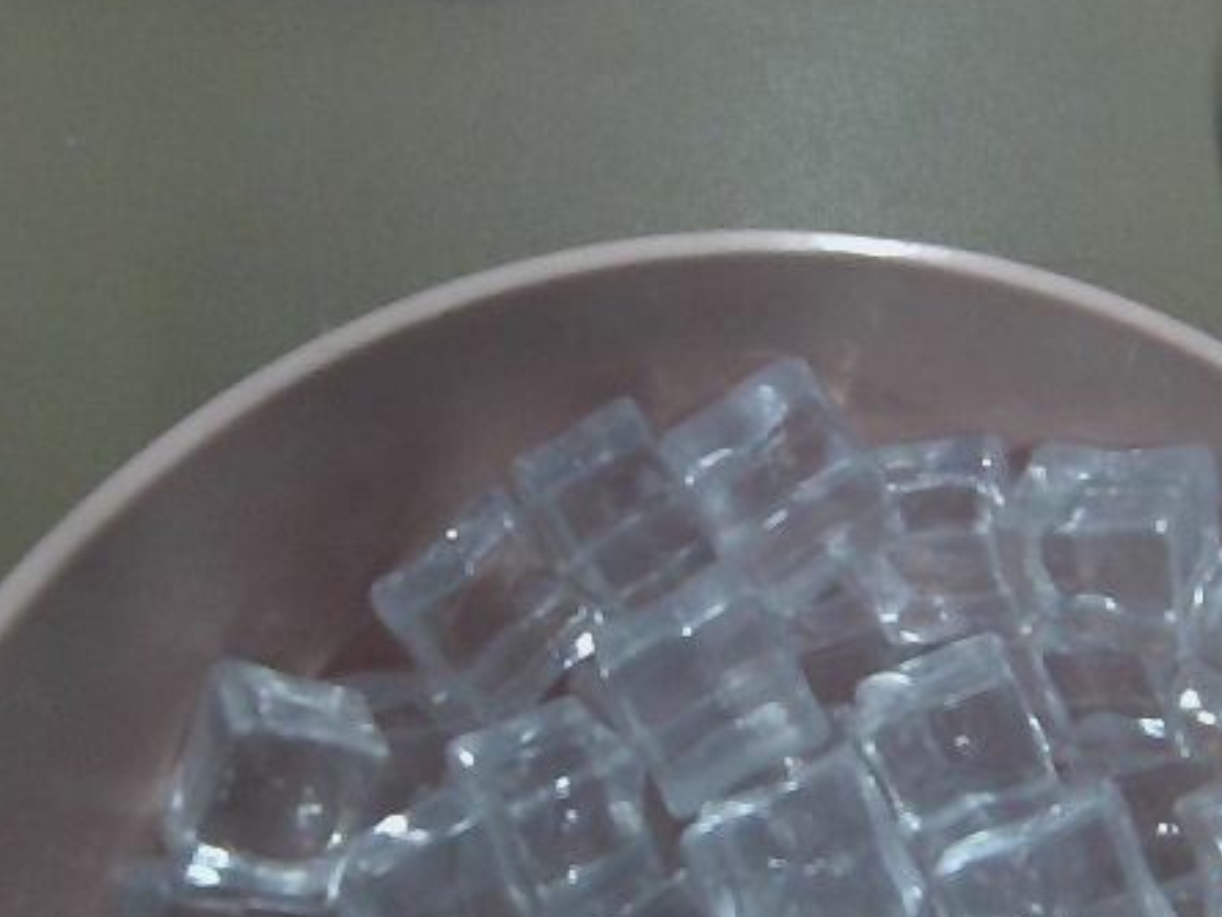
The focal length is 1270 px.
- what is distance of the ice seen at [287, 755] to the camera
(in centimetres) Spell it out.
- Sixteen centimetres
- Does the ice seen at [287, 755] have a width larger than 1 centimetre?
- Yes
